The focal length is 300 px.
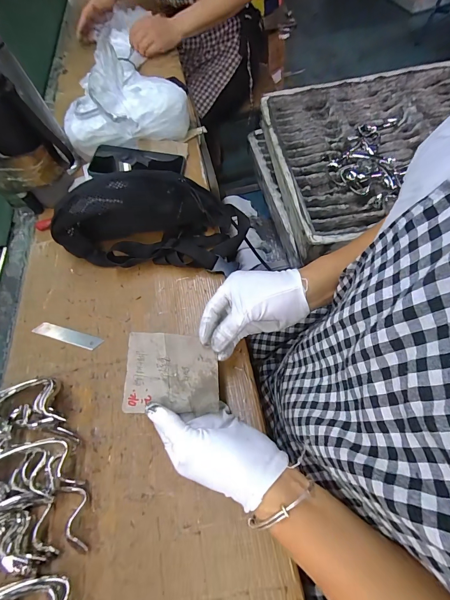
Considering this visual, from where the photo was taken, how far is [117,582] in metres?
0.275

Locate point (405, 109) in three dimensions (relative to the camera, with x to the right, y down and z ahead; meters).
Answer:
(0.457, -0.481, 0.755)

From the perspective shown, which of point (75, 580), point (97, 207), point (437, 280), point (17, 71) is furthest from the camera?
point (17, 71)

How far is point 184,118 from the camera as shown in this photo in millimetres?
568

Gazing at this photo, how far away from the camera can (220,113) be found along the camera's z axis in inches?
38.07

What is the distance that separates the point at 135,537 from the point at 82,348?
0.223m

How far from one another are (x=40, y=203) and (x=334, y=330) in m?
0.539

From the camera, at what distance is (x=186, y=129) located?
58.9 cm

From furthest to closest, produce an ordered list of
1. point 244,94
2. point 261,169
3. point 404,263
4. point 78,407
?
point 244,94
point 261,169
point 78,407
point 404,263

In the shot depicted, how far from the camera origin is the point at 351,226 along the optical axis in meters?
0.610

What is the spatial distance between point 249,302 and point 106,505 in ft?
0.838

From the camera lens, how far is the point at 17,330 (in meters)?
0.422

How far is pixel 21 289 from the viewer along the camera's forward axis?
1.500ft

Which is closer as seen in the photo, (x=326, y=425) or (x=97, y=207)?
(x=326, y=425)

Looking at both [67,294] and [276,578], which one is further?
[67,294]

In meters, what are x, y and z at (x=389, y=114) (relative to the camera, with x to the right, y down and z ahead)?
(0.423, -0.478, 0.769)

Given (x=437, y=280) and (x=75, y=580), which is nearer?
(x=437, y=280)

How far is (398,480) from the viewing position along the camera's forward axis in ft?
0.591

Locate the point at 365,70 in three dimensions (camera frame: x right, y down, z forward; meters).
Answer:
(1.030, -1.680, 2.184)

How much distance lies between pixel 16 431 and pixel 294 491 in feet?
1.033

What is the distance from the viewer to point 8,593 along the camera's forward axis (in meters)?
0.259

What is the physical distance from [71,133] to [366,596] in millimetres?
730

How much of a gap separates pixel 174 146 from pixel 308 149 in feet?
1.144
